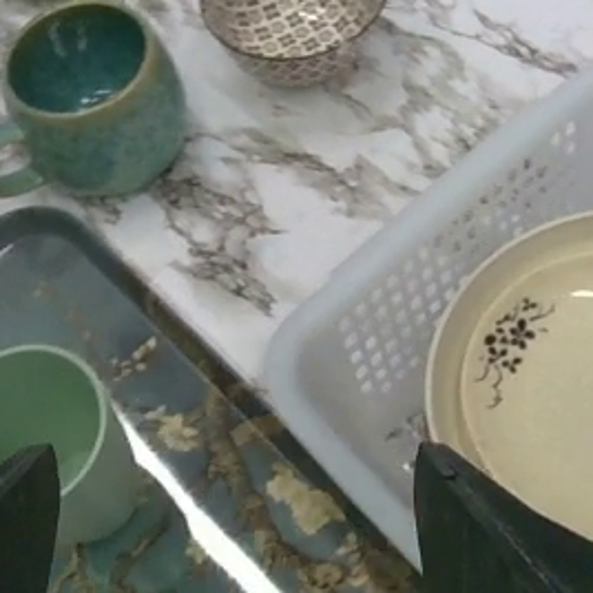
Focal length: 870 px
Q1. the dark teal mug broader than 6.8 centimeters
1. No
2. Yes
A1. 2.

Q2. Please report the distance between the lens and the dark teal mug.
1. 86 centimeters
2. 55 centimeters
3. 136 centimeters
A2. 2.

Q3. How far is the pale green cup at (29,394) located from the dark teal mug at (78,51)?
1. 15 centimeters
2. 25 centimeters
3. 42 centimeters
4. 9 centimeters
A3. 2.

